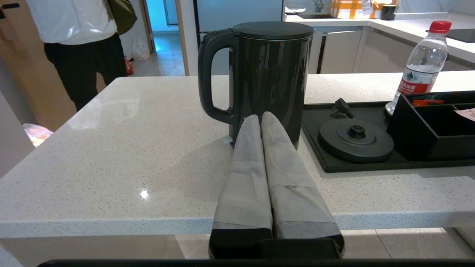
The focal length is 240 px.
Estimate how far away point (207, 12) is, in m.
1.879
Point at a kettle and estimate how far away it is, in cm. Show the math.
Location: (267, 78)
Endpoints: (197, 83), (305, 83)
Span in the image = 305 − 197 = 108 px
True span ≈ 17.3 cm
Depth = focal length × true span / span in the image = 240 × 17.3 / 108 = 38.4 cm
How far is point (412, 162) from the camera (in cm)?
44.2
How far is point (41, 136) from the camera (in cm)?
182.9
